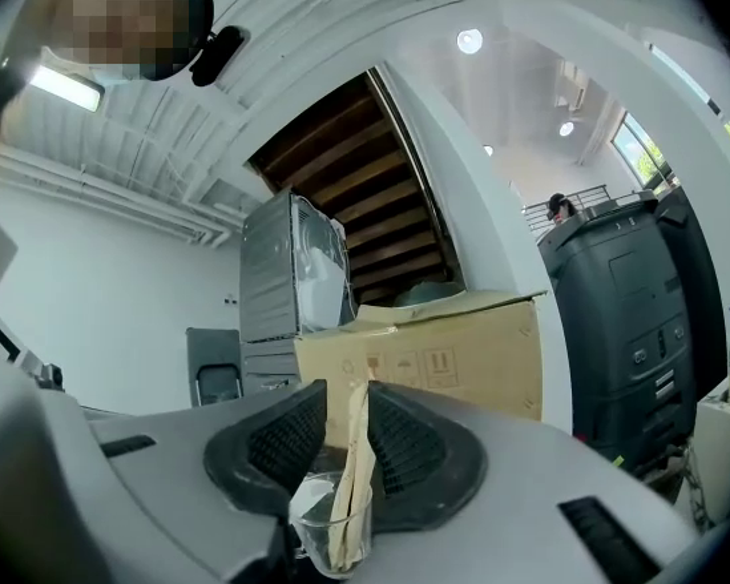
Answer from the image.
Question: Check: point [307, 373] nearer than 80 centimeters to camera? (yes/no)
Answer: Yes.

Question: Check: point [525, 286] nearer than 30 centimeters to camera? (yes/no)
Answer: No.

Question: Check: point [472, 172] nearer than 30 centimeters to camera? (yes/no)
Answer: No.

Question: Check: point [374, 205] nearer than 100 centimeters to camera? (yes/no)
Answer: No.

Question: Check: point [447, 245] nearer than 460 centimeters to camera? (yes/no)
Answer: Yes.

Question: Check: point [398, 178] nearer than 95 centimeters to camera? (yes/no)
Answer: No.

